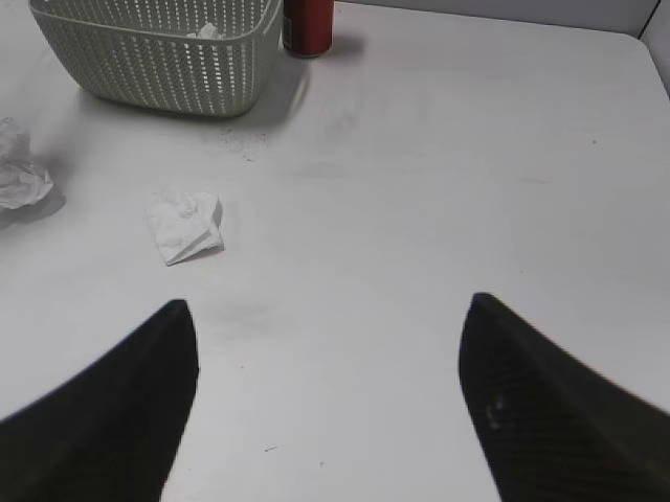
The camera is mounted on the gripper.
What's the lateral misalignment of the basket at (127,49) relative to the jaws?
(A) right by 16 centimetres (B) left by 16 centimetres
B
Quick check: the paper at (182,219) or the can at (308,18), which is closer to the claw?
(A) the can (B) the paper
B
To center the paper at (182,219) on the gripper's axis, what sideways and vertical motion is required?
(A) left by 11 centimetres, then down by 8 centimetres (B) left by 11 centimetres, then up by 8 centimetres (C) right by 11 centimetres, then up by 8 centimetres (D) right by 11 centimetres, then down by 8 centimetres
A
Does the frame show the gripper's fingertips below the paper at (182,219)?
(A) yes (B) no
A
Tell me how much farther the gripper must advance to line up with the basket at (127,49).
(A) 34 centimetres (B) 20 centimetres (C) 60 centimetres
A
